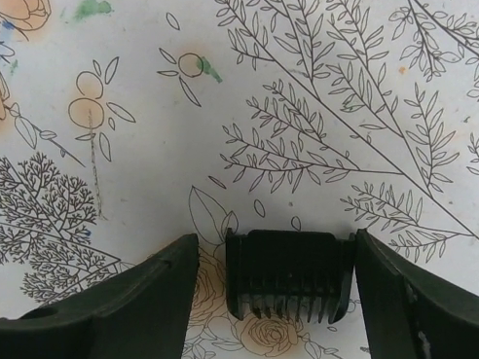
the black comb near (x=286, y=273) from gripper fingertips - 1.3 cm.
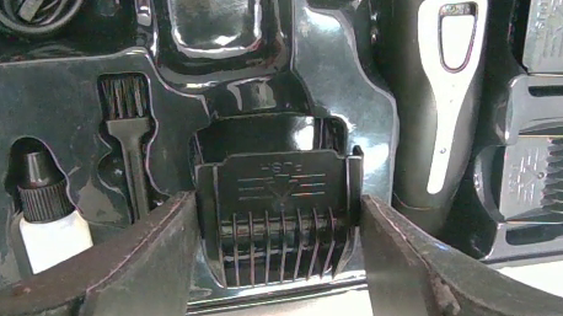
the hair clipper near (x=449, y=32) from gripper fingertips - 8.0 cm.
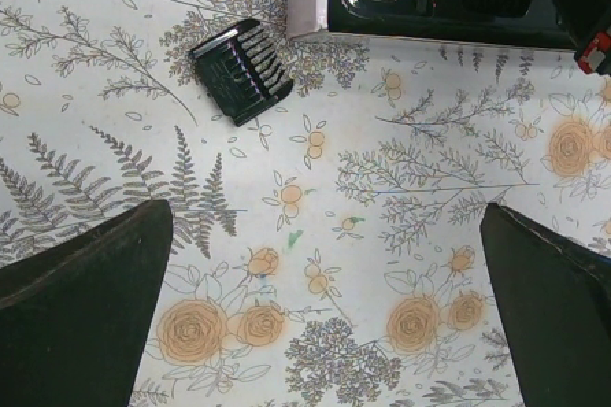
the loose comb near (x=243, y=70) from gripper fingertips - 16.5 cm.
